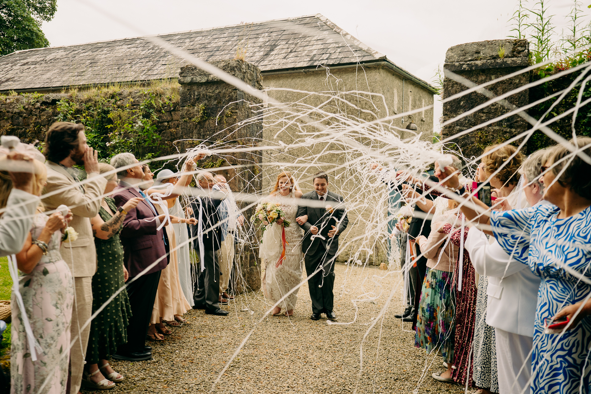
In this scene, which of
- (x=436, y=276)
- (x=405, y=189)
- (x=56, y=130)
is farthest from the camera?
(x=436, y=276)

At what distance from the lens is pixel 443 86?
4949 mm

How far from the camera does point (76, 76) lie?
11.1 m

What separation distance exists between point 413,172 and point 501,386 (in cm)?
149

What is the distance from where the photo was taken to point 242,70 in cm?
594

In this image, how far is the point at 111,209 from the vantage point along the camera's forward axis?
10.9 feet

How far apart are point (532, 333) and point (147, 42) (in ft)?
41.1

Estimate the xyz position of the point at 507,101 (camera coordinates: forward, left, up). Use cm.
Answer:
(467, -244, 110)

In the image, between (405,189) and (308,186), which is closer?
(405,189)

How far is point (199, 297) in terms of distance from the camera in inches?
218

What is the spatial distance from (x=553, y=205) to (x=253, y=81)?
502 cm

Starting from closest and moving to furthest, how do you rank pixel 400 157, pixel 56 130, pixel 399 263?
pixel 400 157, pixel 56 130, pixel 399 263

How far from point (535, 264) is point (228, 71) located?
4.90 meters

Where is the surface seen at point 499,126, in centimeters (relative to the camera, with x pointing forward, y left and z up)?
(470, -235, 81)

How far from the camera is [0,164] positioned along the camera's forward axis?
1.84 metres

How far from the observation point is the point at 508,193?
9.16 feet

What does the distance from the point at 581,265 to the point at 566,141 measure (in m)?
0.86

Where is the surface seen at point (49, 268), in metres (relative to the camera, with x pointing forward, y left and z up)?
(2.27, 1.38, -0.40)

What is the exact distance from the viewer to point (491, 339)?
110 inches

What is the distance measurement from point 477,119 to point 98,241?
13.8ft

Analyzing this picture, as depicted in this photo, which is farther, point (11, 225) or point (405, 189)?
point (405, 189)

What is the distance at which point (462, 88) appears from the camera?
191 inches

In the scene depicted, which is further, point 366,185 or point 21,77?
point 21,77
